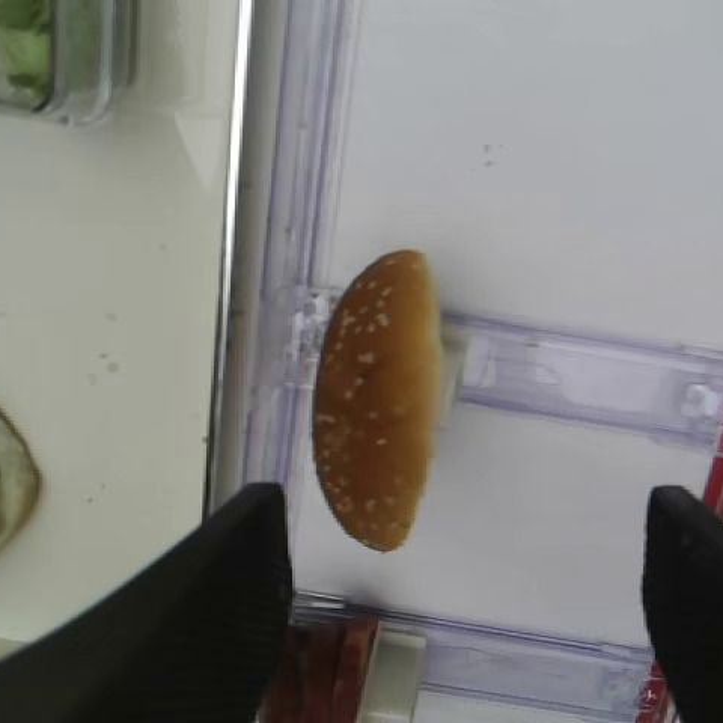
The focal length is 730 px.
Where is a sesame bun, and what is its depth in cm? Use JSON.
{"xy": [378, 377], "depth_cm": 18.7}
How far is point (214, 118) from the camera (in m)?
0.242
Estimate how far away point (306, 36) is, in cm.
23.4
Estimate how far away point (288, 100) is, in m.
0.241
